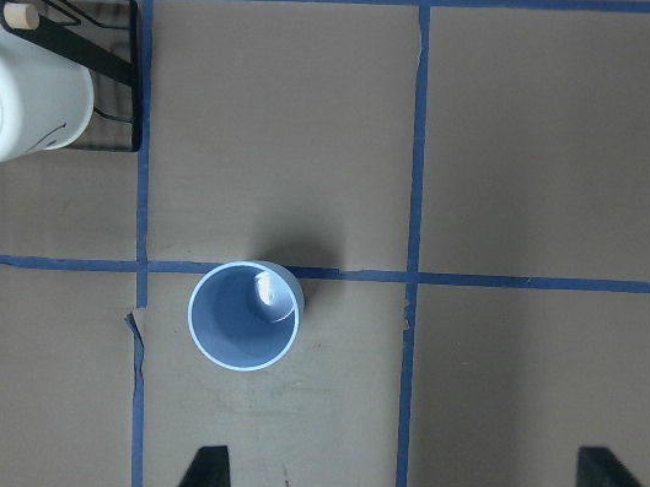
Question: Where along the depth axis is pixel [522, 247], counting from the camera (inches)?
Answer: 19 in

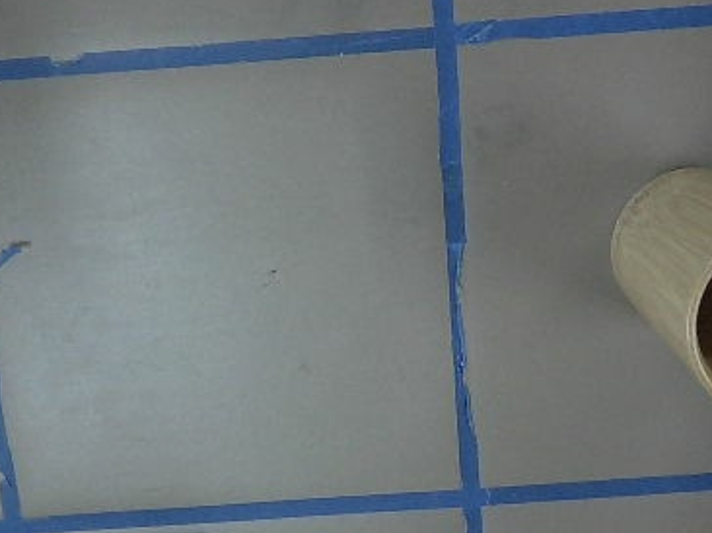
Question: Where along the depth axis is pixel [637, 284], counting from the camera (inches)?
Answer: 16 in

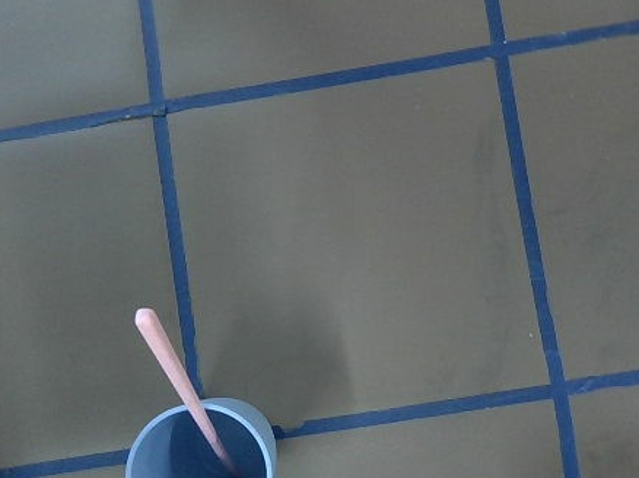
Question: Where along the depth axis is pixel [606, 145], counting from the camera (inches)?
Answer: 18 in

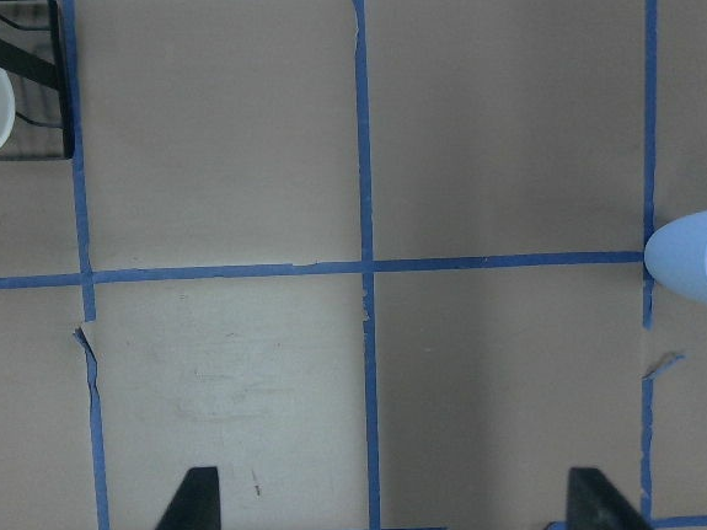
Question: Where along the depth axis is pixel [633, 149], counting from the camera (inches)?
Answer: 19 in

